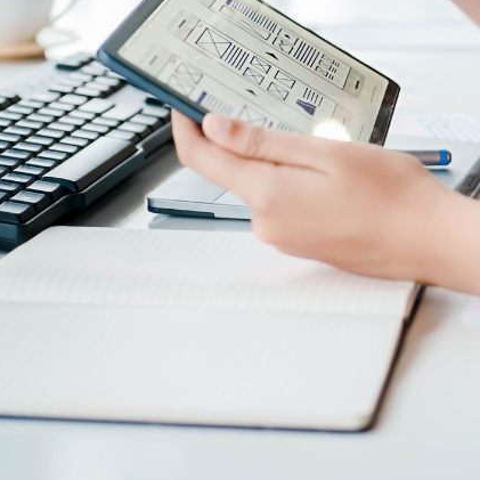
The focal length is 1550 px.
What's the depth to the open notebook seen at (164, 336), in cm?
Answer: 69.7 centimetres.
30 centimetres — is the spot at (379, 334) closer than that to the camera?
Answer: Nope.
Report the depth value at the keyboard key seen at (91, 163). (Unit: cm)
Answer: 86.5 centimetres.
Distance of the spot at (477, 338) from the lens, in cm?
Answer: 70.8 centimetres.
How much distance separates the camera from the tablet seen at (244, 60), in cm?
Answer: 82.2 centimetres.
